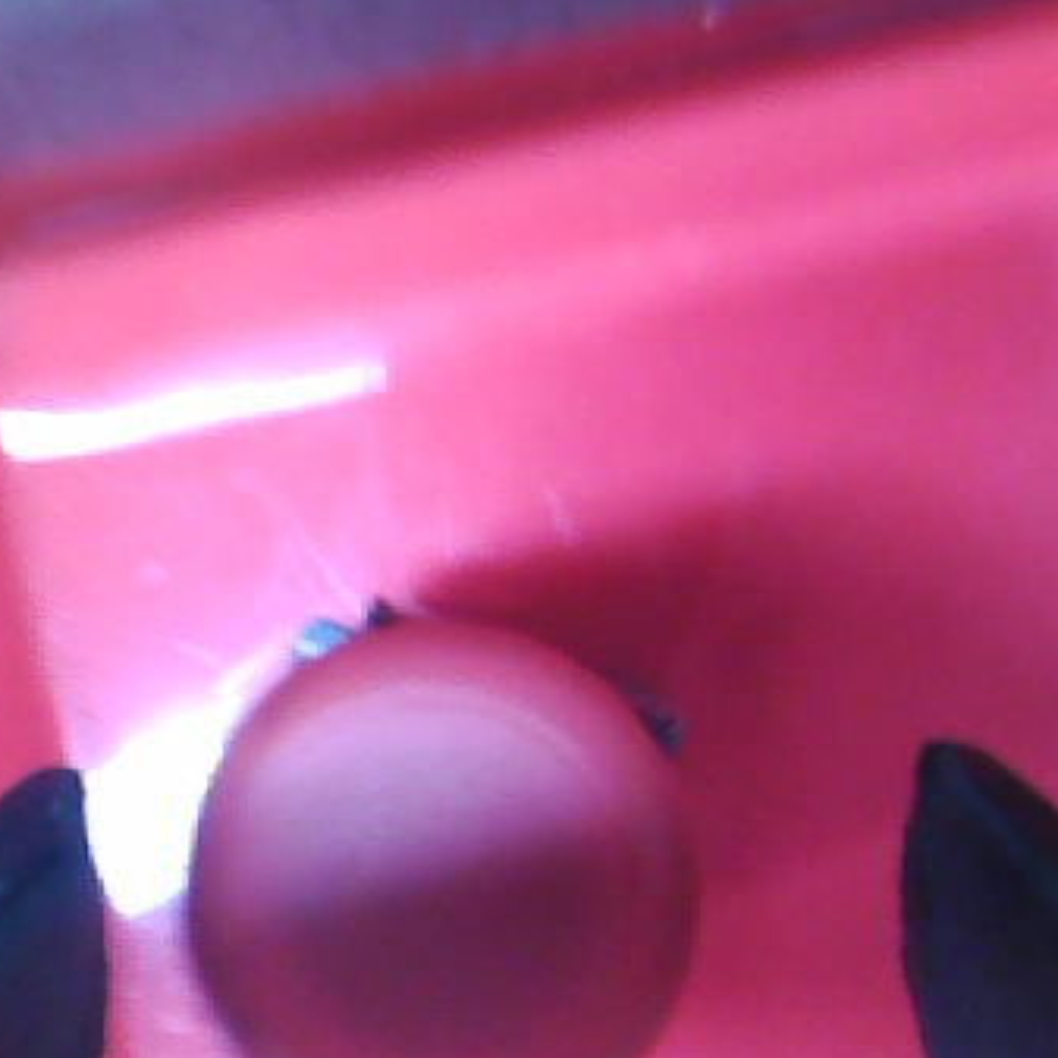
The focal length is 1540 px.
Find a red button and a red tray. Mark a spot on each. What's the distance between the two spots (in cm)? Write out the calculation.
Red button: pixel (447, 874), depth ≈ 11.6 cm
Red tray: pixel (915, 368), depth ≈ 19.2 cm
Difference across the image ≈ 7.0 cm
Depth difference = 19.2 − 11.6 = 7.6 cm
Total distance = √(difference across the image² + depth difference²) = √(7.0² + 7.6²) = 10.3 cm
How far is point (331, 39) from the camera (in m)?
0.14
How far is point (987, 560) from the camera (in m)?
0.19
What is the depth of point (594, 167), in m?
0.19
